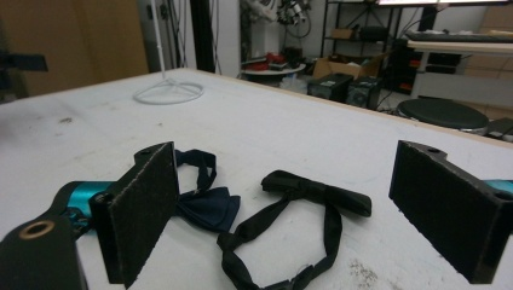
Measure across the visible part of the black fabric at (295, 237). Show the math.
True size: about 6.4 cm
Edges: (261, 210), (331, 265)
Apparent size = sqrt((331 - 261)^2 + (265 - 210)^2) = 89 px
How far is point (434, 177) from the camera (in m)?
0.077
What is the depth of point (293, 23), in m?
2.914
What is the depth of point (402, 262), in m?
0.184
